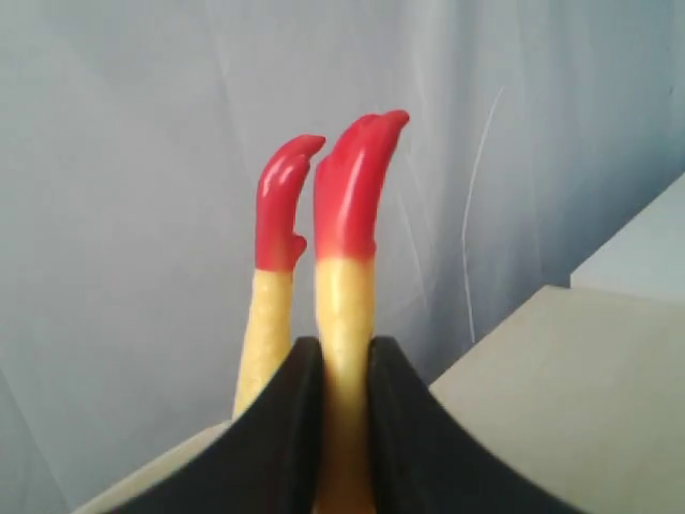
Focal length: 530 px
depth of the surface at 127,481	30 centimetres
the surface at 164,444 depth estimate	48 centimetres
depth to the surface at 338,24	54 centimetres
